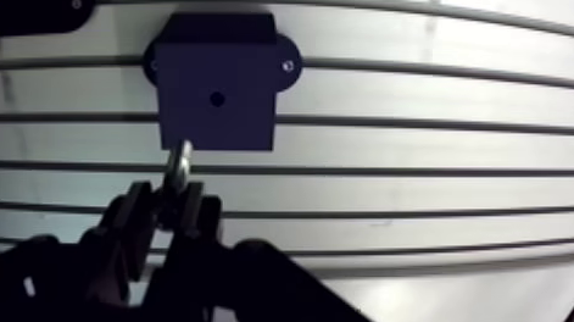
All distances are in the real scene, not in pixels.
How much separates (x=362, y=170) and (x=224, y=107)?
17.2 cm

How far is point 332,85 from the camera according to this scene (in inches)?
14.35

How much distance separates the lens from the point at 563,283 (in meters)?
0.522

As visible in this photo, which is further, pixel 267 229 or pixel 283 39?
pixel 267 229

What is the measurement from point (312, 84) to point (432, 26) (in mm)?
106

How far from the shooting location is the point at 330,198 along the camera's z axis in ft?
1.398

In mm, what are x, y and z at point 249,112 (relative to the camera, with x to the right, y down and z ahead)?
(-24, -30, 293)

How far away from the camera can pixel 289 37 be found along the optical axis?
33.9 centimetres

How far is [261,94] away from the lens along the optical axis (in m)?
0.286

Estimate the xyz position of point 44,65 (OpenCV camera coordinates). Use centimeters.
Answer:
(-19.5, -7.8, 33.6)

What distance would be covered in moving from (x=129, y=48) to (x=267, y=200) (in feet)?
0.595

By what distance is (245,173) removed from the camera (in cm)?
40.6

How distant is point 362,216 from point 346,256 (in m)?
0.054

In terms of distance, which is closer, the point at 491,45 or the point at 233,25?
the point at 233,25

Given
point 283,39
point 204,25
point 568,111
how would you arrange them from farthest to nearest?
point 568,111
point 283,39
point 204,25

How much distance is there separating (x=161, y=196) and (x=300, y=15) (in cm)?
20.9

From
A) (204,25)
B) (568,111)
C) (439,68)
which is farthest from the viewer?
(568,111)

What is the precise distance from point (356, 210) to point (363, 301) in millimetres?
131

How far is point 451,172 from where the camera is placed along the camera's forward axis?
42.4cm

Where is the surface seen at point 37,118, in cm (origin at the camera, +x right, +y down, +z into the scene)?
(-21.5, -3.6, 36.1)

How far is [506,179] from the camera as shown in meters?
0.432

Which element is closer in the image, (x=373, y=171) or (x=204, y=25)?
(x=204, y=25)

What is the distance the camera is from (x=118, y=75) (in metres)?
0.344
